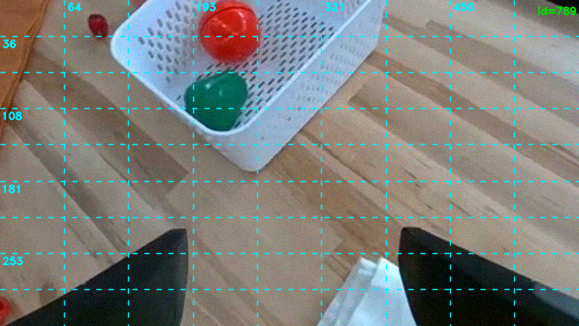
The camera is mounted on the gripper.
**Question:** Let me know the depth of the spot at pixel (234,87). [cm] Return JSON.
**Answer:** {"value_cm": 35.9}

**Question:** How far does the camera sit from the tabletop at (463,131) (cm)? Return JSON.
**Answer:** {"value_cm": 35.4}

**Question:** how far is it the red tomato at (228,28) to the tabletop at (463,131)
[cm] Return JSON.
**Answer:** {"value_cm": 21.1}

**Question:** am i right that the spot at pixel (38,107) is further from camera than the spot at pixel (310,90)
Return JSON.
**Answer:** {"value": true}

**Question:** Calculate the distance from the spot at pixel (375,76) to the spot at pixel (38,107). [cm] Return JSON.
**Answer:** {"value_cm": 33.6}

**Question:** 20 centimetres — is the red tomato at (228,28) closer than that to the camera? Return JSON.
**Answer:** {"value": false}

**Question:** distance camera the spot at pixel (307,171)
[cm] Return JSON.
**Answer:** {"value_cm": 35.7}

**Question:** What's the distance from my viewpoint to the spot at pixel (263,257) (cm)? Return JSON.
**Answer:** {"value_cm": 33.2}

